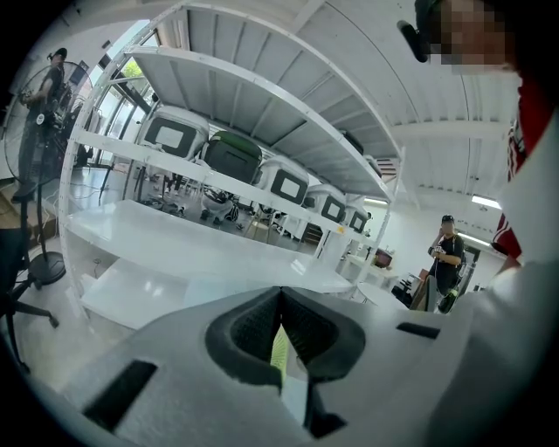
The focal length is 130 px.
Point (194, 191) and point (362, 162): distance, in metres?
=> The distance is about 4.358 m.
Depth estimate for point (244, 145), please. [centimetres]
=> About 60.5 cm from the camera.
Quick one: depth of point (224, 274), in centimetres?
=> Close to 52.9 cm.
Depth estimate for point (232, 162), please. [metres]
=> I'd estimate 0.596 m.
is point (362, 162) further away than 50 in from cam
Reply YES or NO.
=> NO
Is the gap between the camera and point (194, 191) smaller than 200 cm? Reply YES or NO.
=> NO
